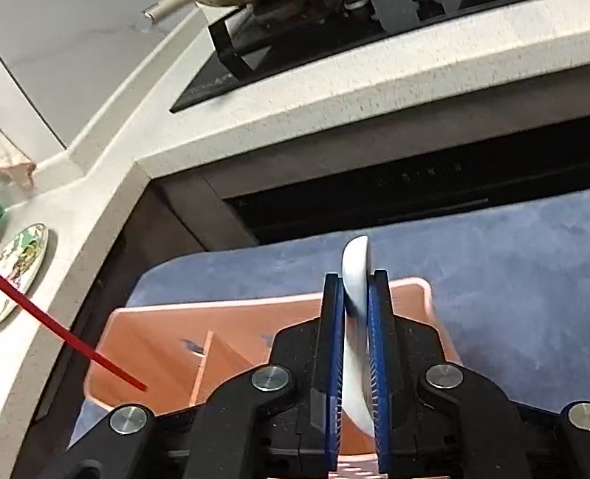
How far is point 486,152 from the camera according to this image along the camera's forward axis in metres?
0.515

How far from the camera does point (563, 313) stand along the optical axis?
0.265m

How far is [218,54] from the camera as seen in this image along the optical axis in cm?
74.0

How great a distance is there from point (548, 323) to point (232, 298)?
0.281 metres

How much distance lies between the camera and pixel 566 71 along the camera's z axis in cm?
40.1

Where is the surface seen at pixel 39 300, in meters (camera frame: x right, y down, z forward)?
(-0.323, 0.086, 0.511)

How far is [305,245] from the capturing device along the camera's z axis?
43.5cm

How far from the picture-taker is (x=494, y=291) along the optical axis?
0.305 m

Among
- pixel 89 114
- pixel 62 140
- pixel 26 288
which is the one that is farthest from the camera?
pixel 89 114

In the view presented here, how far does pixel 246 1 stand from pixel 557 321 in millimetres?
637

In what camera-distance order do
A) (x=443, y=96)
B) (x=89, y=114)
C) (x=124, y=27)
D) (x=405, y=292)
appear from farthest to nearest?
1. (x=124, y=27)
2. (x=89, y=114)
3. (x=443, y=96)
4. (x=405, y=292)

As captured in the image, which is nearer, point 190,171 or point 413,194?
point 413,194

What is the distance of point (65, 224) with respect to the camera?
0.622m

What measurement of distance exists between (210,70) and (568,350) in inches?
27.31

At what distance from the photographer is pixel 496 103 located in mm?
456

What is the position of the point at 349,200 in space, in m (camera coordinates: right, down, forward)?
(0.076, -0.054, 0.632)

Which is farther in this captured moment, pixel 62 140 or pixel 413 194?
pixel 62 140

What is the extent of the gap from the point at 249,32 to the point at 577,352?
71.1cm

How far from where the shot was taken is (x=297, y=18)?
69.1 cm

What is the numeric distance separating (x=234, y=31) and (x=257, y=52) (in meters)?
0.114

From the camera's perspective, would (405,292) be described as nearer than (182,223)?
Yes

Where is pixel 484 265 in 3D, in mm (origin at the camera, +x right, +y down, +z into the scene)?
(140, 22, 323)

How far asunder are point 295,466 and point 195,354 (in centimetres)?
22.0
